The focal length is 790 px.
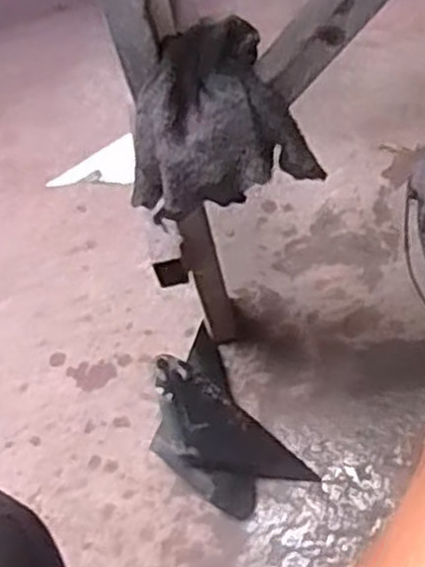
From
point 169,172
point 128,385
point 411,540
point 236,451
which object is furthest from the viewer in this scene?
point 128,385

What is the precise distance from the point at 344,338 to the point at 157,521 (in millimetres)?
254

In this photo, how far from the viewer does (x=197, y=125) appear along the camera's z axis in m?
0.478

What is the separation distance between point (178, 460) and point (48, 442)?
0.503 feet

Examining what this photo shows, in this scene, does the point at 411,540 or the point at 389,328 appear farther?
the point at 389,328

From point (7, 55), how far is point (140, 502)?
630mm

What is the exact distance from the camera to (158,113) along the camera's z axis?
476mm

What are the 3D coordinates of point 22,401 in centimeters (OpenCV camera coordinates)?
(-19.3, 12.0, 83.3)

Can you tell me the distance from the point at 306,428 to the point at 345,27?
0.435 meters

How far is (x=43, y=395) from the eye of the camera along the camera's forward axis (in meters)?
0.832

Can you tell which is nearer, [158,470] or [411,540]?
[411,540]

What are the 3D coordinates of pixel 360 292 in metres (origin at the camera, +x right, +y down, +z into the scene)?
(0.155, 0.009, 0.818)

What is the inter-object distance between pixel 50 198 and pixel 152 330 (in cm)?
21.2

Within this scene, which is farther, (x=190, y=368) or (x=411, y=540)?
(x=190, y=368)

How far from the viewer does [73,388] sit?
32.50 inches

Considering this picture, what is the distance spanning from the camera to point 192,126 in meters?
0.480

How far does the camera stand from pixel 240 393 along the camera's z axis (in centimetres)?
78.4

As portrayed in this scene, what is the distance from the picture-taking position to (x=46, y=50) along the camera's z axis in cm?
106.5

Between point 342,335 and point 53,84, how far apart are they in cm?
51.6

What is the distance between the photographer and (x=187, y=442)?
728 millimetres

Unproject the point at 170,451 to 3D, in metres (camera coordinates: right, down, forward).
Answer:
(-0.037, 0.152, 0.731)

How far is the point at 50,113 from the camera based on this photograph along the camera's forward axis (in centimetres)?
101.6

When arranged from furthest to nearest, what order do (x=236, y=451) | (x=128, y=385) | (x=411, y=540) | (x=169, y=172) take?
(x=128, y=385) → (x=236, y=451) → (x=169, y=172) → (x=411, y=540)
